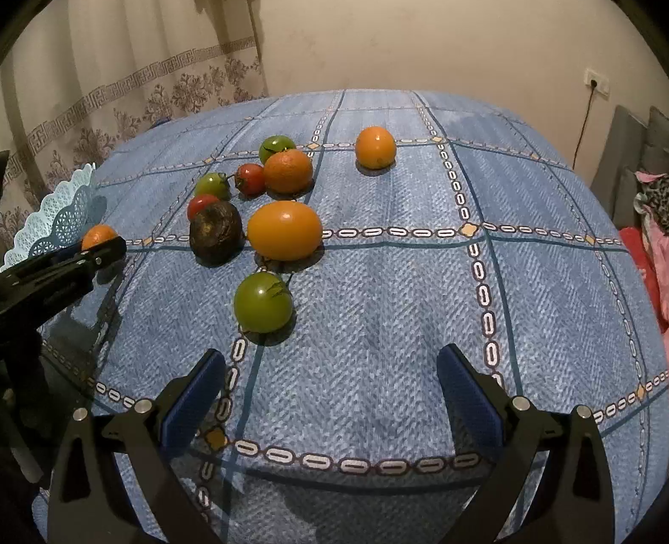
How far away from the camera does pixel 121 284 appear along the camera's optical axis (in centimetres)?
15.7

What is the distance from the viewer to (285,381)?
110 millimetres

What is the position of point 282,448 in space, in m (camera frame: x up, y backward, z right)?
(-0.074, -0.090, -0.022)

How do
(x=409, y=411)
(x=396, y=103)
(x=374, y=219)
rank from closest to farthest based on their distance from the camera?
1. (x=409, y=411)
2. (x=374, y=219)
3. (x=396, y=103)

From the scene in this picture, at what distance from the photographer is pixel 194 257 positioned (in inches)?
6.57

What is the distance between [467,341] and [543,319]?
48mm

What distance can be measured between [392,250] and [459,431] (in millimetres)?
103

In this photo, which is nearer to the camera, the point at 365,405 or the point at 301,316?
the point at 365,405

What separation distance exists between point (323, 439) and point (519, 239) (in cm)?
16.1

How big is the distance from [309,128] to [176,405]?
0.984ft

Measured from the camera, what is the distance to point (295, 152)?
184 millimetres

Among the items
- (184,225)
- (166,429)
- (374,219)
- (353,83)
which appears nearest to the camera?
(166,429)

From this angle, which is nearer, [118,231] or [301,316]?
[301,316]

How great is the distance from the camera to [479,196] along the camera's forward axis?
168 mm

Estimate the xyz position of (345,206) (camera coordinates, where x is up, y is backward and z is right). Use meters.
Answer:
(0.046, -0.181, 0.008)

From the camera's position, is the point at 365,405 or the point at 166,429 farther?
the point at 365,405

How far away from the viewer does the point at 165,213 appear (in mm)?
207

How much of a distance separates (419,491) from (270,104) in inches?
20.20

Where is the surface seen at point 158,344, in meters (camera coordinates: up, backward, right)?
(-0.042, -0.125, -0.104)

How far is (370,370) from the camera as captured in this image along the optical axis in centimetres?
10.9

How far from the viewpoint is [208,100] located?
24.11 inches

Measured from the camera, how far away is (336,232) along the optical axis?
6.51 inches
